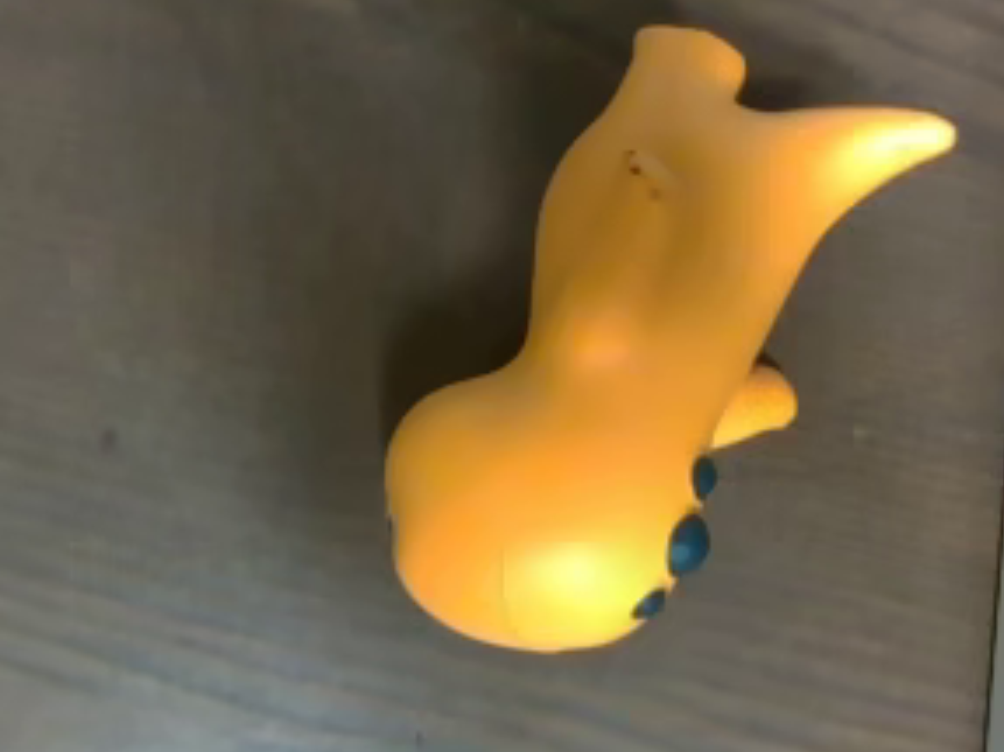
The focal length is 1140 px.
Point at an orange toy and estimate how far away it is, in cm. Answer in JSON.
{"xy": [543, 463], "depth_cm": 22.3}
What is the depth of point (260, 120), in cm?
28.5
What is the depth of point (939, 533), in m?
0.299
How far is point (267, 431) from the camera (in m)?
0.279
